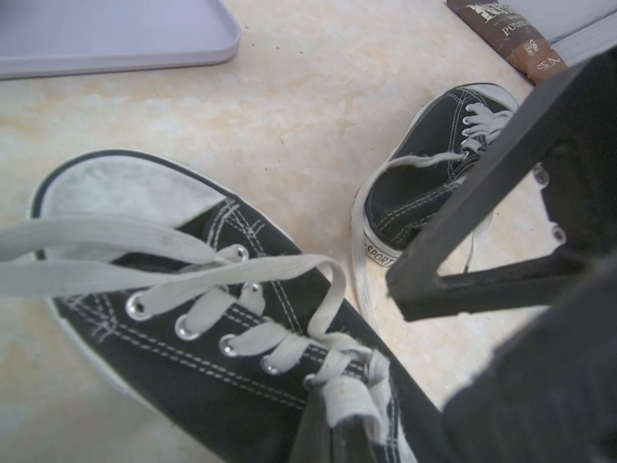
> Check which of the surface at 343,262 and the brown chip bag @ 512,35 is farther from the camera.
the brown chip bag @ 512,35
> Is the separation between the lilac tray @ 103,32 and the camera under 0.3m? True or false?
true
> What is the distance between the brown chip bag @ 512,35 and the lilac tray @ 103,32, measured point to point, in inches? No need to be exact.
21in
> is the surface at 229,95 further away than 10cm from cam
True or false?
true
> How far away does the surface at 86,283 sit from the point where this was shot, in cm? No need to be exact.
8cm
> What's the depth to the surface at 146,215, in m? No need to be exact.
0.11m
